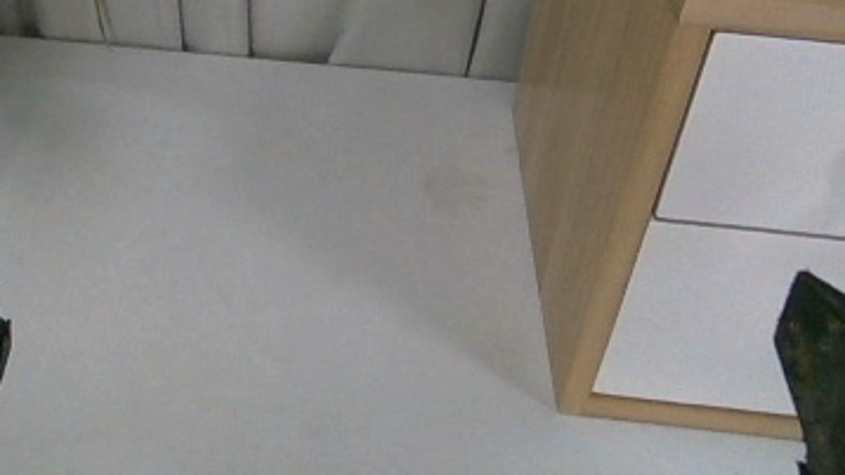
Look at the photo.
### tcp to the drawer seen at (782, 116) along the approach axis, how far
Close to 20.2 cm.

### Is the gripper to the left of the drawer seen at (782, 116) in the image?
yes

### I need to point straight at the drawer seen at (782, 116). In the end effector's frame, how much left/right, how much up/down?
It's 15.9 cm right and 9.3 cm down in the gripper's frame.

